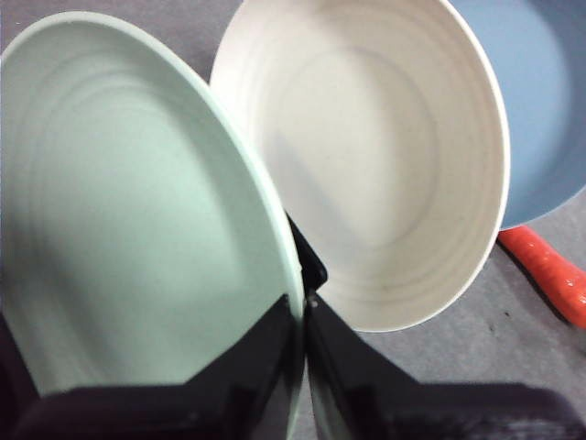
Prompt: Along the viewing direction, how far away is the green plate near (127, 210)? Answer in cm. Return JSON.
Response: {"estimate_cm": 16.2}

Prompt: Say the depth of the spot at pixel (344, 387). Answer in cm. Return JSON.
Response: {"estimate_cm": 7.6}

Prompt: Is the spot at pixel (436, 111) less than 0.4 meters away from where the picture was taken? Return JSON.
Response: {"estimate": true}

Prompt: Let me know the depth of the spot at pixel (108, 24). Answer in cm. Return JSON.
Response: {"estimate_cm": 12.4}

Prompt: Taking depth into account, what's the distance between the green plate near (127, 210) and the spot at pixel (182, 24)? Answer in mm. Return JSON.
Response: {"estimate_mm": 335}

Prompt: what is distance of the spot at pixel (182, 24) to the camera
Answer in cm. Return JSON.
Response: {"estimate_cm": 42.8}

